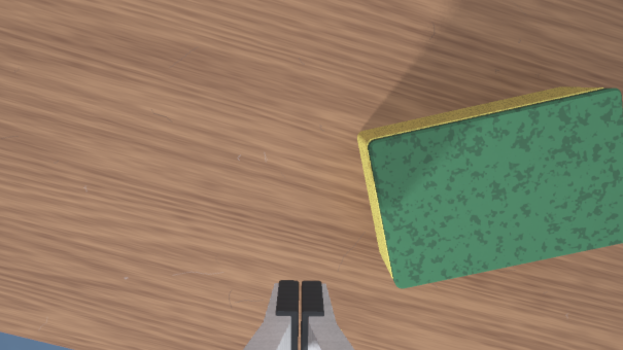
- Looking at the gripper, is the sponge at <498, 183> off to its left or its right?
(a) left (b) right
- b
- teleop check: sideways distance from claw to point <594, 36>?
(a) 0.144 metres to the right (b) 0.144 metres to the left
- a
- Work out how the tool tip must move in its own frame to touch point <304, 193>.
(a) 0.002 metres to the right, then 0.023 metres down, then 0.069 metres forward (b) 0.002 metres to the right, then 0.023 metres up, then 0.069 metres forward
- b
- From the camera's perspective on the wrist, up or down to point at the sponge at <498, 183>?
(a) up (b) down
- a
